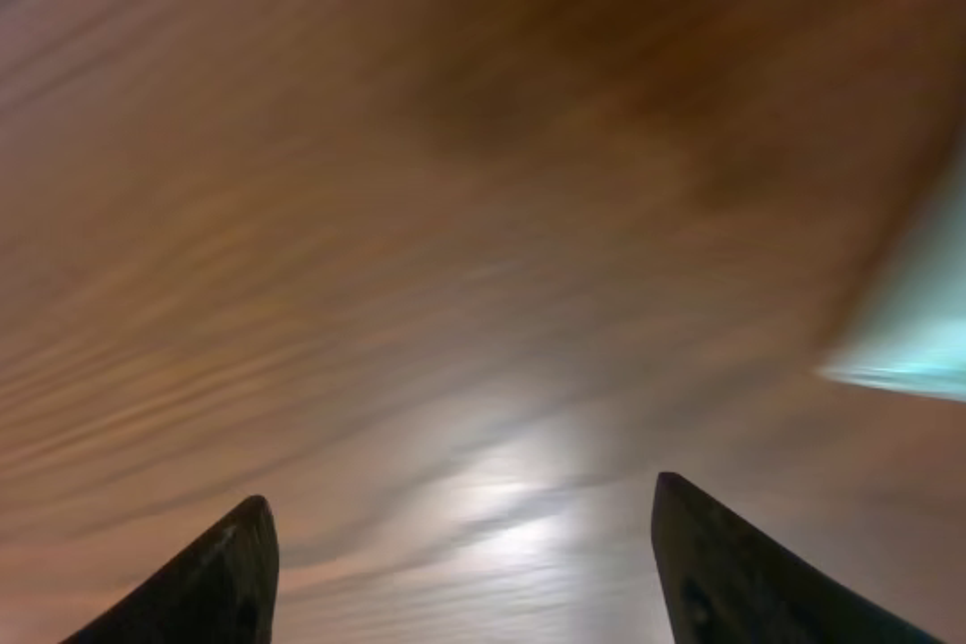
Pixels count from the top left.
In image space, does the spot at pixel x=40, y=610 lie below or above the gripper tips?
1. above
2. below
2
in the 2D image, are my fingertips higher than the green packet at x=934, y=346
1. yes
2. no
2
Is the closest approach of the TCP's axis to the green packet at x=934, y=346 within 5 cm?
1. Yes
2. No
2
